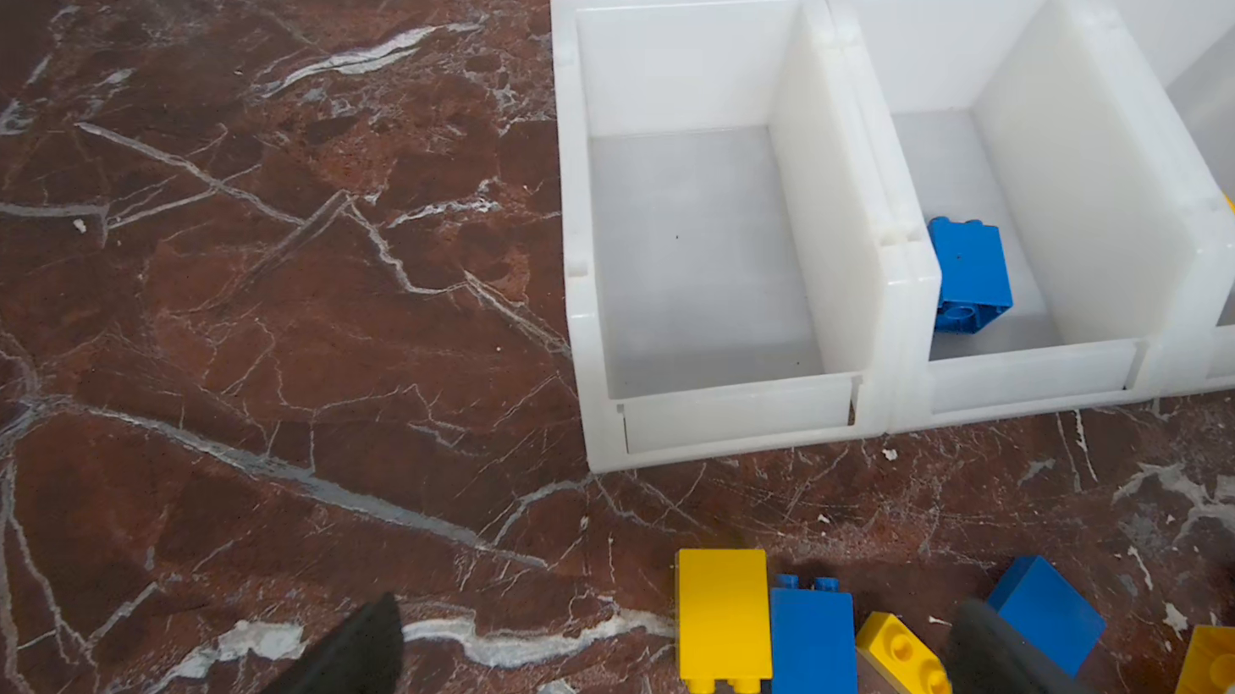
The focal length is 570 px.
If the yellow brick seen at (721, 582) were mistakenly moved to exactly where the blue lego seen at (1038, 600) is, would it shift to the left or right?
Right
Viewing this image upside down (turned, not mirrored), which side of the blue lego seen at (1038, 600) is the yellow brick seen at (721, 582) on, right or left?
Right
